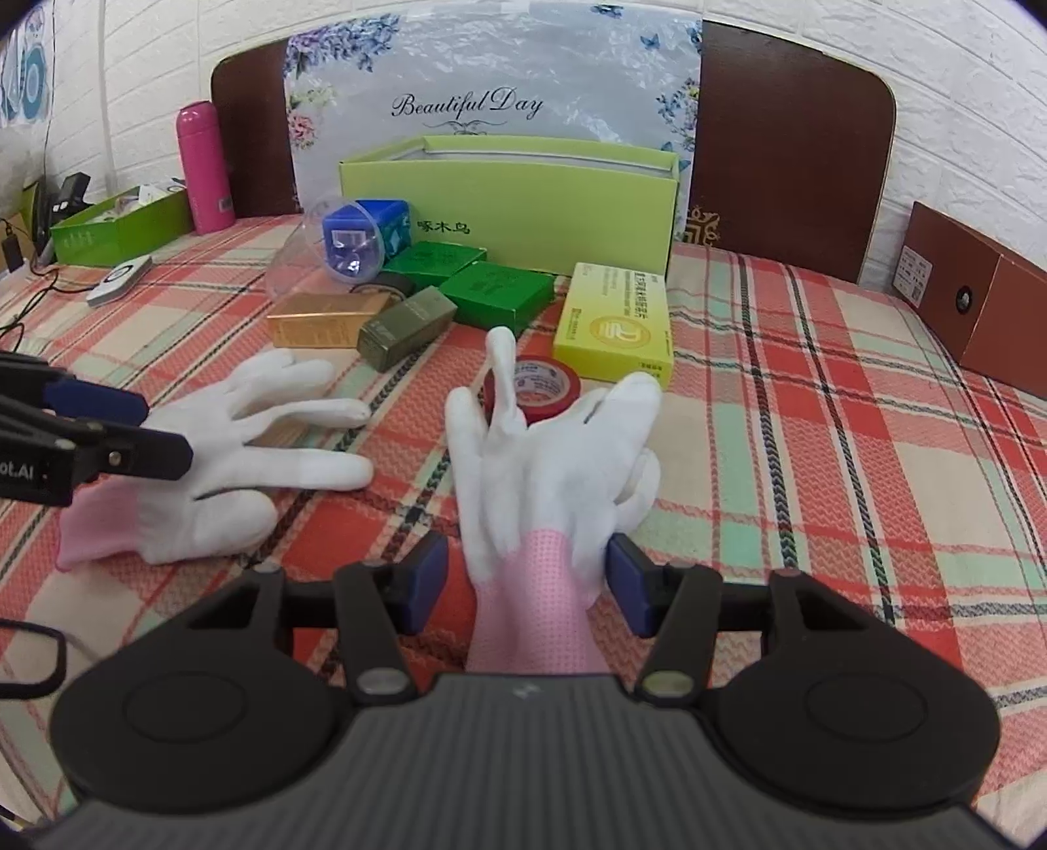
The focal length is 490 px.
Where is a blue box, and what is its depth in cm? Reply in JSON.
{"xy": [347, 228], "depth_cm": 33.1}
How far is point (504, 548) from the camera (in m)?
0.139
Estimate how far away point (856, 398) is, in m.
0.269
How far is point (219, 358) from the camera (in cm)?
28.8
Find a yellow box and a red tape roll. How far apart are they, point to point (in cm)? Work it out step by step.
Yellow box: at (616, 329), depth ≈ 27.6 cm
Red tape roll: at (547, 385), depth ≈ 23.8 cm
Offset in the image plane ≈ 5.5 cm
Depth offset = 27.6 - 23.8 = 3.8 cm
Straight-line distance = √(offset in the image plane² + depth offset²) = √(5.5² + 3.8²) = 6.7 cm
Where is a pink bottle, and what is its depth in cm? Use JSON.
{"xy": [197, 122], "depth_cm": 44.6}
